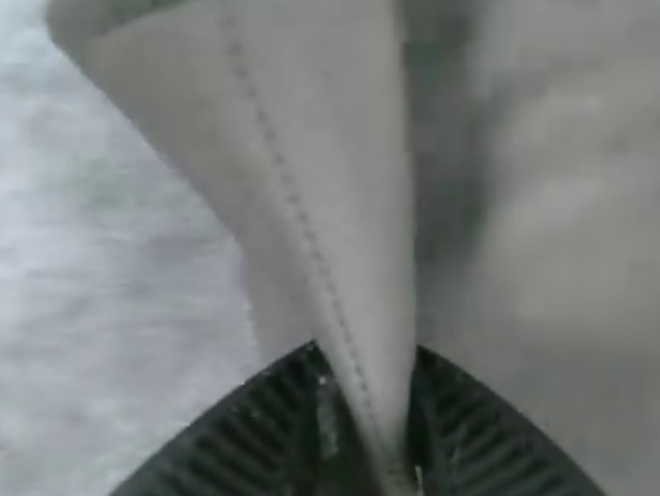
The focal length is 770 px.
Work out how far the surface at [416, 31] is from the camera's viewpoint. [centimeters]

12.5cm

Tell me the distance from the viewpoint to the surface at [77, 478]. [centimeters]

16.5cm

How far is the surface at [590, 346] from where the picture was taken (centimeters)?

14.5cm

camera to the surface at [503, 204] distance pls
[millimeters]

135mm

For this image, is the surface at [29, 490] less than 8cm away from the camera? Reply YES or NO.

NO

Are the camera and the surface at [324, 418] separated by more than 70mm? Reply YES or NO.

YES

